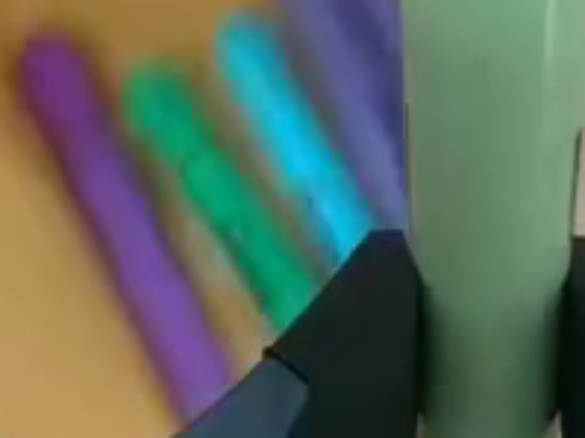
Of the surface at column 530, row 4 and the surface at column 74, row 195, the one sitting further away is the surface at column 74, row 195.
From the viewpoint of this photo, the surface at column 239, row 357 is 290 mm away.
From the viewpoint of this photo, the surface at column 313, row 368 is 74 mm away.
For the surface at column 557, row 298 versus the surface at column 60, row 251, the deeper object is the surface at column 60, row 251.
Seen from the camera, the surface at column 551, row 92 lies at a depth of 81 mm.
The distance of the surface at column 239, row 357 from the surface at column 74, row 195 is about 67 mm.
